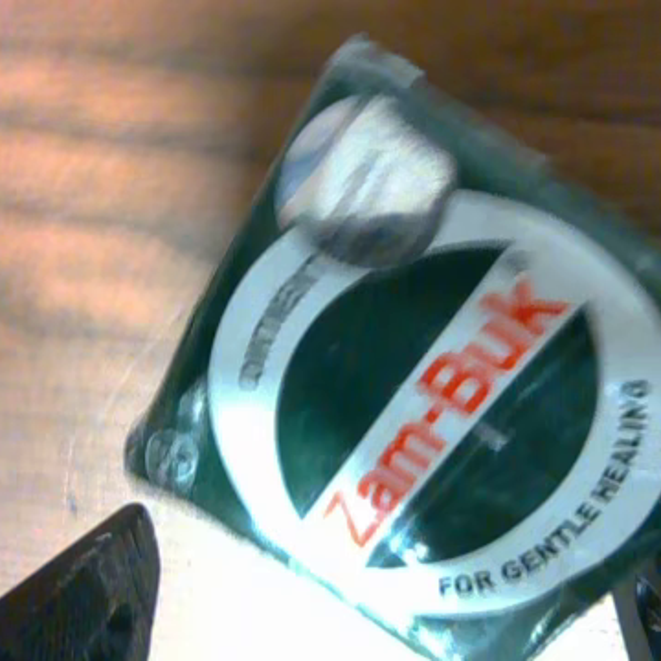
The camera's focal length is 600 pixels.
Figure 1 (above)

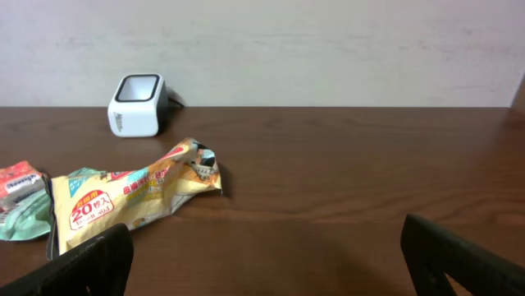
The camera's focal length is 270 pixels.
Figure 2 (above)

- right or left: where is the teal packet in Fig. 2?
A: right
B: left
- B: left
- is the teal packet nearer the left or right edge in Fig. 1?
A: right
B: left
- A: right
